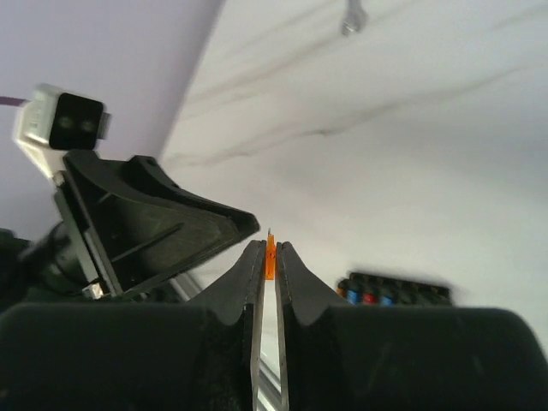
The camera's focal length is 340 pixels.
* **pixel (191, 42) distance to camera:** 66.1 cm
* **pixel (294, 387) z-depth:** 6.8 cm
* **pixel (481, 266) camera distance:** 27.0 cm
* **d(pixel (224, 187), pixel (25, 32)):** 39.1 cm
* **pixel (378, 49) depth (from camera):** 37.8 cm
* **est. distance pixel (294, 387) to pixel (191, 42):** 71.6 cm
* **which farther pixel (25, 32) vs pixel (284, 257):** Pixel (25, 32)
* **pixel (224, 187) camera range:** 52.7 cm
